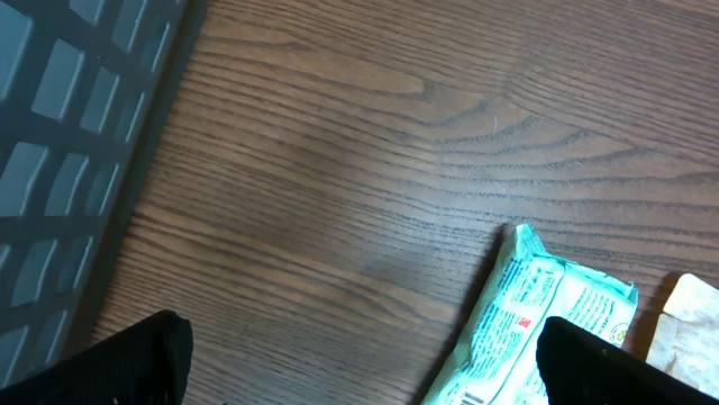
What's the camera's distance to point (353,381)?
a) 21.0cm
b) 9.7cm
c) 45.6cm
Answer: a
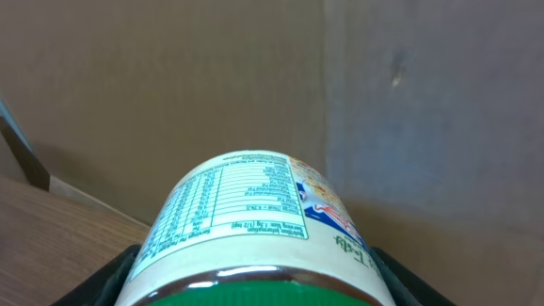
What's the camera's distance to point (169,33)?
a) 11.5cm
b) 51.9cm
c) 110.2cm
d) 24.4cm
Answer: d
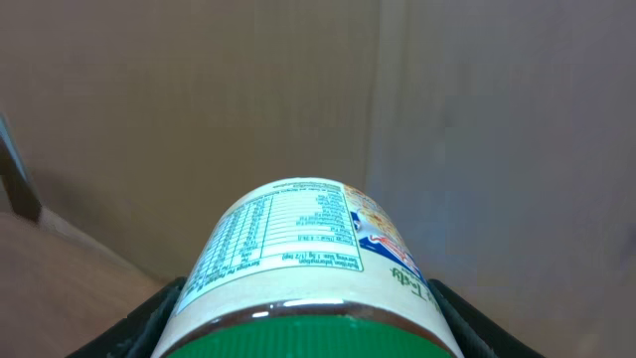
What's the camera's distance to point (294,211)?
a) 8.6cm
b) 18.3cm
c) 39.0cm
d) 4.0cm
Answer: a
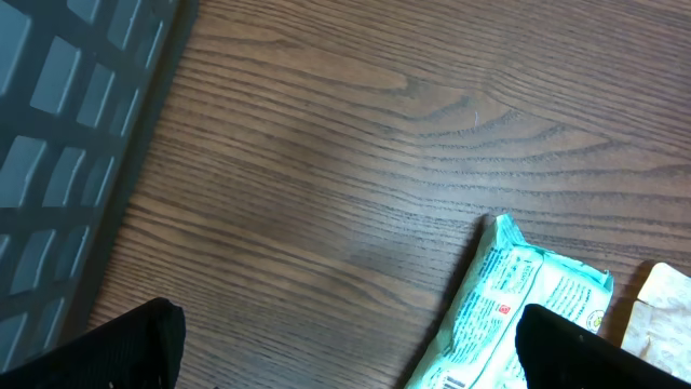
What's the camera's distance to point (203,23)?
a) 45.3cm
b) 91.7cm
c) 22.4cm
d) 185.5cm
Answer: c
